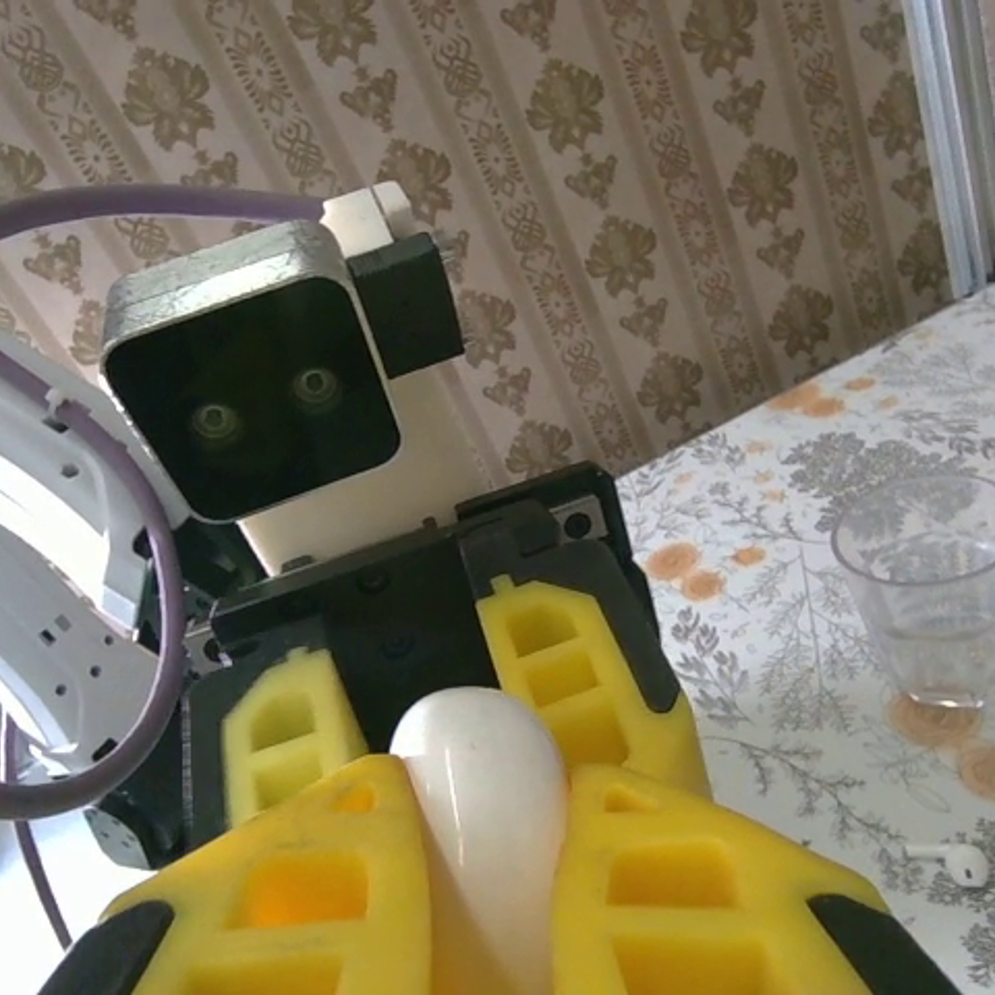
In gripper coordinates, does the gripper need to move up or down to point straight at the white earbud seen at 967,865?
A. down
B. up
A. down
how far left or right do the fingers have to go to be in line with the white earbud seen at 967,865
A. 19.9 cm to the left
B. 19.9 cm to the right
B. 19.9 cm to the right
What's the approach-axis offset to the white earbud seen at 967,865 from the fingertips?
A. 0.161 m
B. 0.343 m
A. 0.161 m
